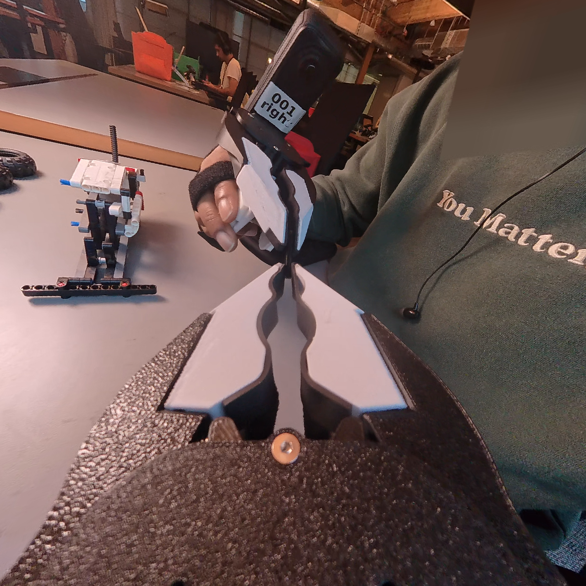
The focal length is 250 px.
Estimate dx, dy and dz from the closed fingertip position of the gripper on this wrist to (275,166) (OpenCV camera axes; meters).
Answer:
(-0.016, -0.101, 0.071)

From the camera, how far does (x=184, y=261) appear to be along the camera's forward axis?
326 millimetres

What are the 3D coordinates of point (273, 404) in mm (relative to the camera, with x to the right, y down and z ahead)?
(-16, 94, 207)

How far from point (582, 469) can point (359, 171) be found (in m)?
0.401

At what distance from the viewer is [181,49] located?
12.226ft

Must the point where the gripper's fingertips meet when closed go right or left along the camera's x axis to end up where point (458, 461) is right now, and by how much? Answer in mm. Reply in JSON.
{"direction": "right", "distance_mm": 36}

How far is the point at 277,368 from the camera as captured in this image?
24.0 cm

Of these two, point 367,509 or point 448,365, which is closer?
point 367,509

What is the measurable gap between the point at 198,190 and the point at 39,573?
0.229 m

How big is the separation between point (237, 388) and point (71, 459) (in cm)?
16.2

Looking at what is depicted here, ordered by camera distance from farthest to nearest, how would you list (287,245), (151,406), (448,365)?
(448,365), (287,245), (151,406)

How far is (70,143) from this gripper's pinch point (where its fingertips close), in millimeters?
642

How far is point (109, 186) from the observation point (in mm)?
252

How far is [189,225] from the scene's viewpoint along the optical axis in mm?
398

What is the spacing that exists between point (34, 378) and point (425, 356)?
0.318 metres

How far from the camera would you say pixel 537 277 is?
183mm

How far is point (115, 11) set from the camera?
3.824m

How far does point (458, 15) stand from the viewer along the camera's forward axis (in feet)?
12.927

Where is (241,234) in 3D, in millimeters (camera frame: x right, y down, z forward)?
(-51, -58, 244)

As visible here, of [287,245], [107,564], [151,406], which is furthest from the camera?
[287,245]

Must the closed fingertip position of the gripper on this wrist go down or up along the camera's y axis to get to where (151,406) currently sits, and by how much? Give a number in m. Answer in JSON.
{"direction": "down", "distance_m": 0.044}

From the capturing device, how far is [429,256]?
254 millimetres

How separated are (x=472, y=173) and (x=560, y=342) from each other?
16.1cm

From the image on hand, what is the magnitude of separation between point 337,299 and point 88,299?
10.05 inches

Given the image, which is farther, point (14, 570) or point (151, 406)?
point (151, 406)

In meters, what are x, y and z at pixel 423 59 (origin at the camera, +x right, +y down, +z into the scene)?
(2.628, -4.701, 4.941)

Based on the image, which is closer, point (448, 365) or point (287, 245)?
point (287, 245)
